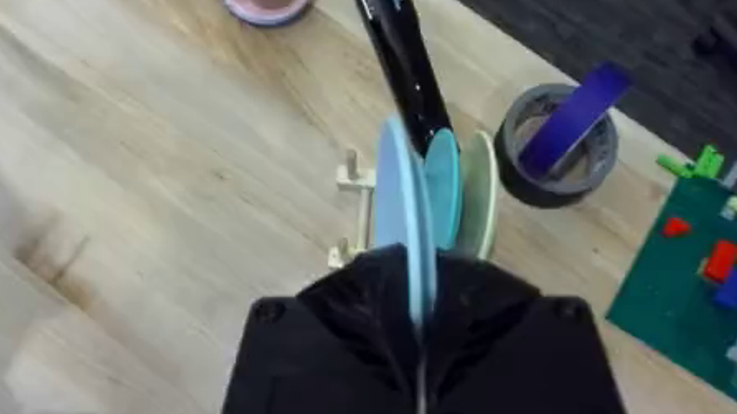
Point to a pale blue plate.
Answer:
(406, 198)

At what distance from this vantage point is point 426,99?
1.557ft

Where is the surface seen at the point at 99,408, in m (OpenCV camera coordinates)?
(-0.198, 0.149, 0.461)

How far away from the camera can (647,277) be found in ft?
1.581

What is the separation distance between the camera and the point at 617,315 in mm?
475

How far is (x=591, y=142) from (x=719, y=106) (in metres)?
1.205

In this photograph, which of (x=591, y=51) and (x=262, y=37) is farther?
(x=591, y=51)

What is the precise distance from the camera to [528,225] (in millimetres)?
497

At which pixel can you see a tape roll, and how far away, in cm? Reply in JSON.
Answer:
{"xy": [559, 136], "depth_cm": 39.9}

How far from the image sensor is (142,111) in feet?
1.725

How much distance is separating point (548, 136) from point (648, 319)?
188 mm

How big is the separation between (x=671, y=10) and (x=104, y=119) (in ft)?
4.887

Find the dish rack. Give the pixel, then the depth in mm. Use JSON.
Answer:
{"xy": [358, 188], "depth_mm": 496}

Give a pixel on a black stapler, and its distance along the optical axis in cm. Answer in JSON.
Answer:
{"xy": [399, 50], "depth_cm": 48.3}

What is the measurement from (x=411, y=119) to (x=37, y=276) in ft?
1.043

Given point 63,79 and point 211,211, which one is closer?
point 211,211

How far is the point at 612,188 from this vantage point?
50.6 centimetres

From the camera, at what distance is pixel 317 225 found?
0.498 m

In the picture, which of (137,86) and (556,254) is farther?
(137,86)

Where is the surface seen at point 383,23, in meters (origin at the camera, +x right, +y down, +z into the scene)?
(0.013, -0.151, 0.502)

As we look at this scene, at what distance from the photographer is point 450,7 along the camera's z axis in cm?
55.2
